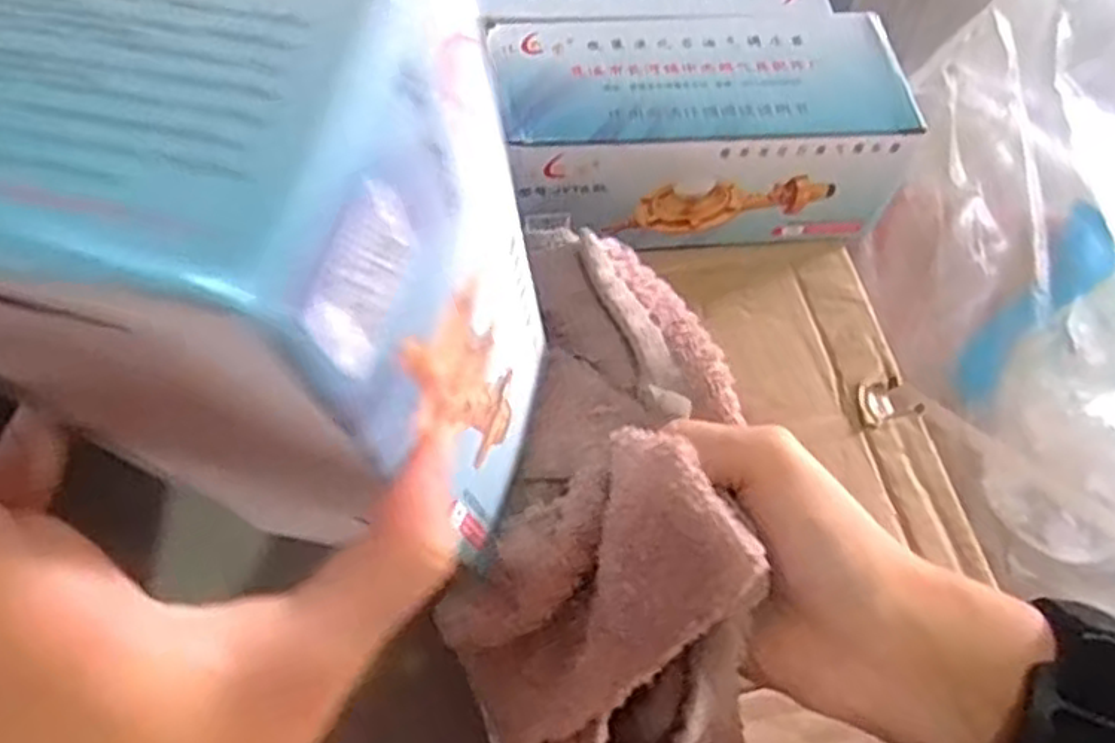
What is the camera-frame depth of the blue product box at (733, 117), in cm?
42.8
